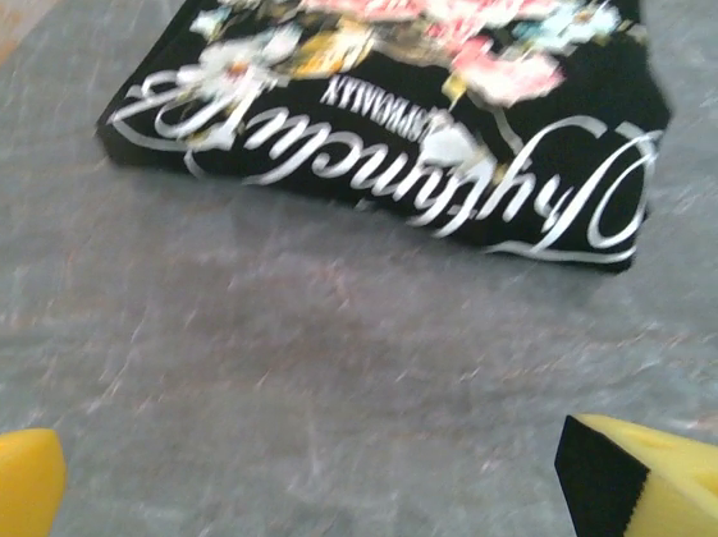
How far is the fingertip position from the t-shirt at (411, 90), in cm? From the end effector fingertips to the t-shirt at (411, 90) it is 15.5 cm.
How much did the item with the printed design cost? Can't tell from the photo.
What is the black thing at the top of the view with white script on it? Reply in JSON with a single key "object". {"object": "folded piece of fabric, possibly a t-shirt"}
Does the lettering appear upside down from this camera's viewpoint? Yes, it does.
